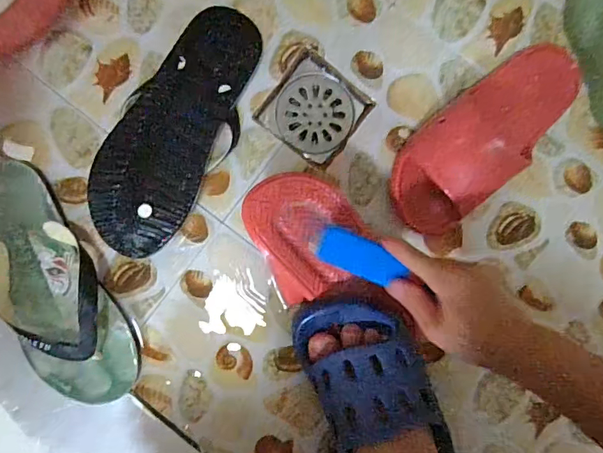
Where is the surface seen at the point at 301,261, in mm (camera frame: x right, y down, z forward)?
(-1, 35, 476)

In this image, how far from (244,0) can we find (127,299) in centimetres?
34.3

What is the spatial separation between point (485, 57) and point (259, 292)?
13.82 inches

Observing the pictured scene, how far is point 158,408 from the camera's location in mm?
496

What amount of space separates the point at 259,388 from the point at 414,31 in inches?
16.69

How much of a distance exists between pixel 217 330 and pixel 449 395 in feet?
0.873

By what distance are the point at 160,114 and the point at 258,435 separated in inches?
14.04

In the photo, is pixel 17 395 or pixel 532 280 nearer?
pixel 17 395

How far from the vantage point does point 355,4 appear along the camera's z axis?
525 mm

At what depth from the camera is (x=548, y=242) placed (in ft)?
1.755

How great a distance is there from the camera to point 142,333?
49.9cm

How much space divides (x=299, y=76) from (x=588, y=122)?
31.8 centimetres

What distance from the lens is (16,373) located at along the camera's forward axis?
0.476 metres

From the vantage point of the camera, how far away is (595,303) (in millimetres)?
538

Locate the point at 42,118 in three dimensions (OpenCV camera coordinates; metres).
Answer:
(-0.278, -0.115, 0.494)

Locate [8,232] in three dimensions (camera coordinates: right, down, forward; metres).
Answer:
(-0.304, 0.006, 0.471)

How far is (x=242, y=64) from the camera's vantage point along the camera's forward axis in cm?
49.6

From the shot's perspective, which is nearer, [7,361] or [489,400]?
[7,361]

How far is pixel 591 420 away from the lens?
0.370m

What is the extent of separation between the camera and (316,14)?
1.717 ft

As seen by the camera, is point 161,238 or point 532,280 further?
point 532,280
